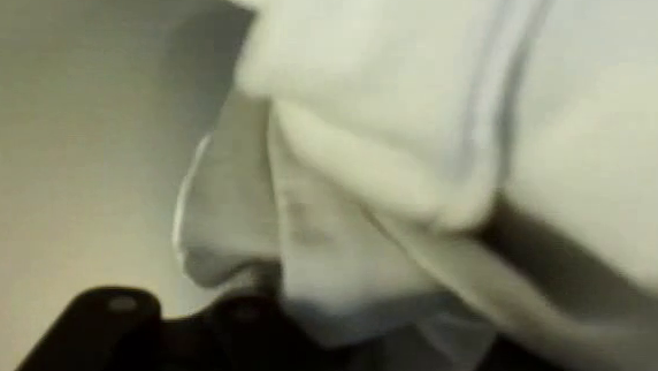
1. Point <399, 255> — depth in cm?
12 cm
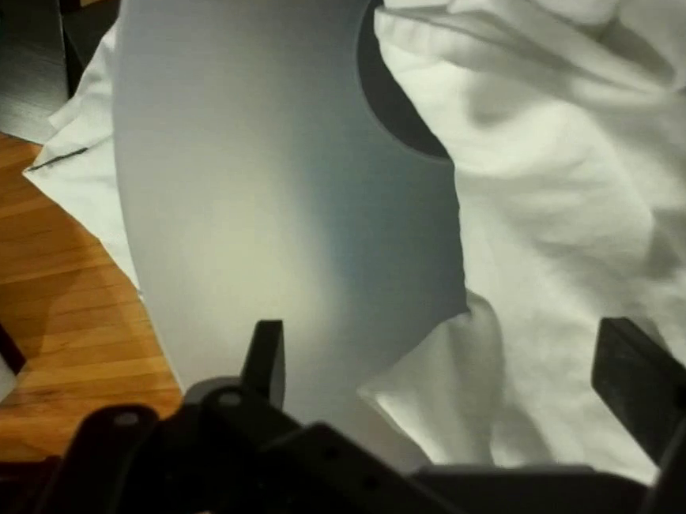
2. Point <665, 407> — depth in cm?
13 cm
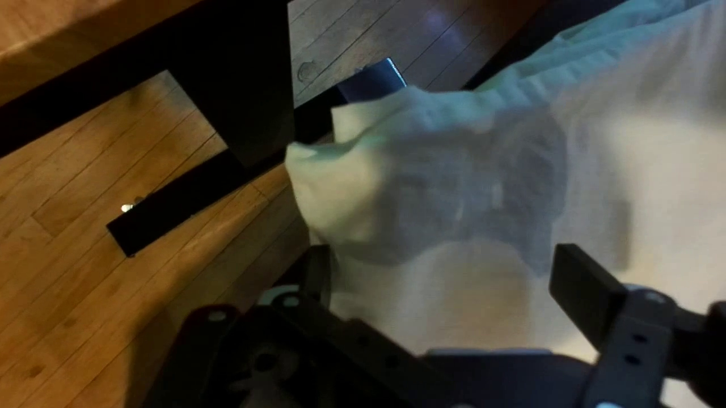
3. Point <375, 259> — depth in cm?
15 cm
